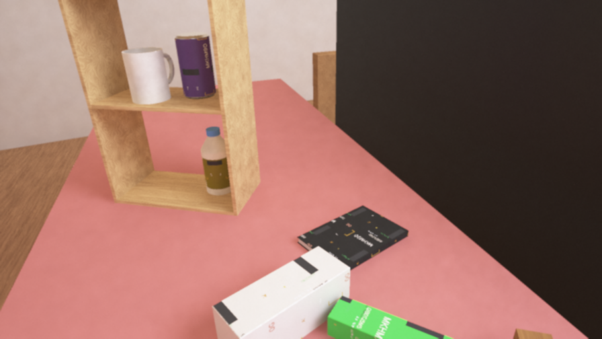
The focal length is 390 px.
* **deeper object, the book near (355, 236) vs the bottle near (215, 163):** The bottle
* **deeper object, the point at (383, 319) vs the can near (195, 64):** The can near (195, 64)
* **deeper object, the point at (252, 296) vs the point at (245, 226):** The point at (245, 226)
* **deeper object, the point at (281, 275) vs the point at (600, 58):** The point at (600, 58)
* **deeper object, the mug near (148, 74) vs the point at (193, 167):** The point at (193, 167)
